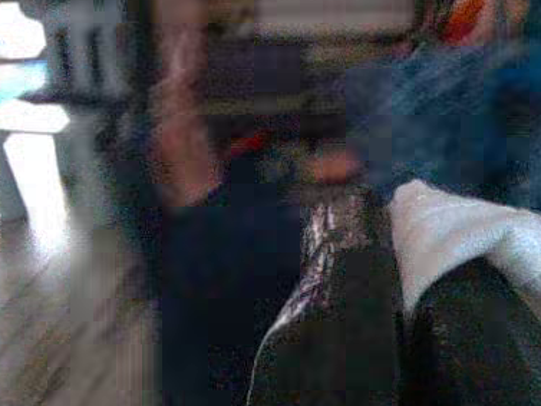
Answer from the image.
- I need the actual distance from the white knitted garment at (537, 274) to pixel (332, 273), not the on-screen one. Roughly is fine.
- 25 mm.
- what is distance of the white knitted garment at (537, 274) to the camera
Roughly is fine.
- 67 mm.
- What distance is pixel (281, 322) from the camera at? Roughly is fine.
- 66 mm.
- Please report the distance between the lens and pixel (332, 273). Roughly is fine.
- 68 mm.
